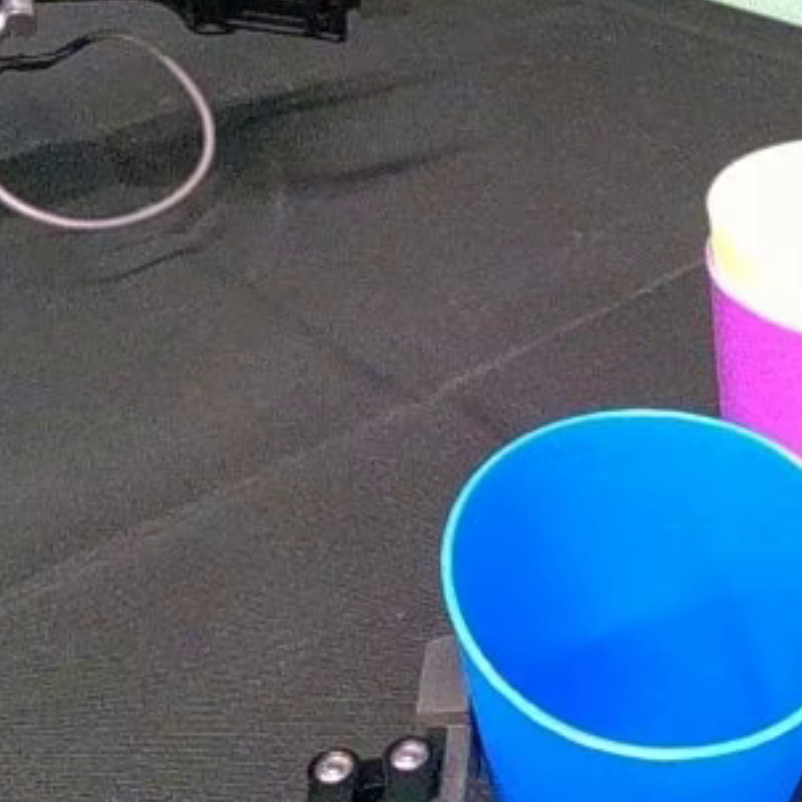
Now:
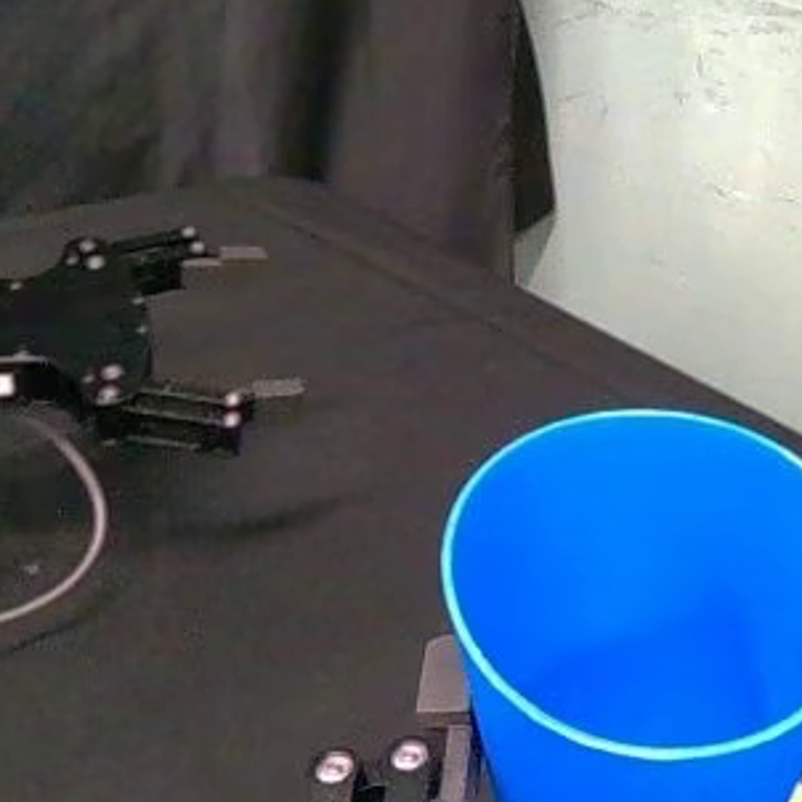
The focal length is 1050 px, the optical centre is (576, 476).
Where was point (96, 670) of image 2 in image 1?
[216, 283]
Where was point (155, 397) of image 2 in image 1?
out of view
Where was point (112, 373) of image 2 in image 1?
out of view
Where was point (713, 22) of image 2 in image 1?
out of view
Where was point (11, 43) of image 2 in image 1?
out of view
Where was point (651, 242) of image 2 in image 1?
out of view
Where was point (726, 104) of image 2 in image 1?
out of view
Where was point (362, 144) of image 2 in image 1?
out of view
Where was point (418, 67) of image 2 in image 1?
out of view
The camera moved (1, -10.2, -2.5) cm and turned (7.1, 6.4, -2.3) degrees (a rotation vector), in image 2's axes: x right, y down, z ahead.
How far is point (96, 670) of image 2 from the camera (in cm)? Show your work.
In image 1: (216, 283)
Lens distortion: small
With the camera's turn undone = (216, 283) rotated by (-7.1, -6.4, 2.3) degrees = (92, 393)
Shift in y = 393 - 670 = -277 px
Pixels from centre = 393 - 476 = -83 px
Depth = (focal length * move down - pixels from centre * move ahead) / shift = (1050 * (-10.2) - (-83) * (-2.5)) / (-277) = (-10710 - 207.5) / (-277) = -10917.5 / (-277) = 39.4 cm
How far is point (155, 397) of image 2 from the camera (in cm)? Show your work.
In image 1: out of view, so can't triangulate
Depth by eye ~ 37.7 cm
